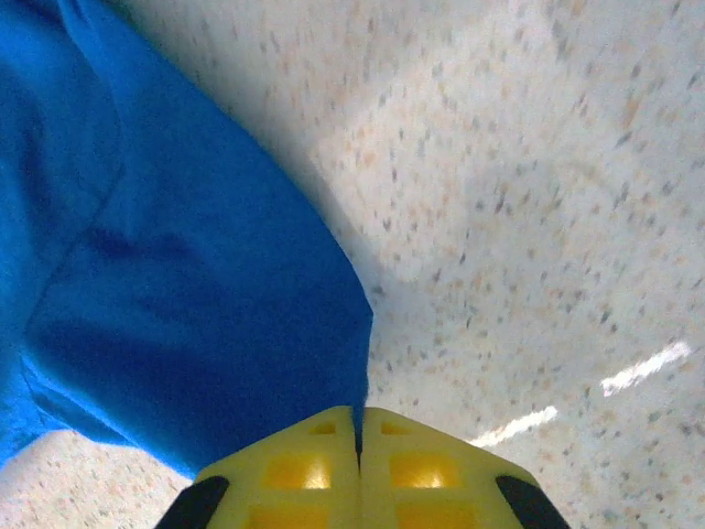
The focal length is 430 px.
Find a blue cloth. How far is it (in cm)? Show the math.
Location: (184, 309)
Edge pixels: (185, 79), (185, 475)
Apparent size = 475 - 79 = 396 px
Real size ≈ 15.9 cm
Distance = focal length × real size / apparent size = 430 × 15.9 / 396 = 17.3 cm
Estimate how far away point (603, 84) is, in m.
0.12
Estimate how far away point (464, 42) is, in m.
0.13
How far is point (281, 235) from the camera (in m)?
0.16
